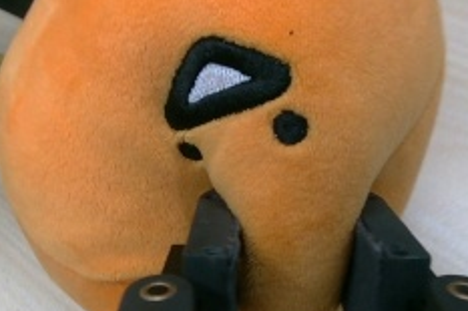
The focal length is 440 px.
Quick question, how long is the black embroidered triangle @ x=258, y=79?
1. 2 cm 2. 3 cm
1.
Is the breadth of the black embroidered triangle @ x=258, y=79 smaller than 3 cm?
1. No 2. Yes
2.
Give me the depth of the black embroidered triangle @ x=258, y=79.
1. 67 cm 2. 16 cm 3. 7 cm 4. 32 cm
3.
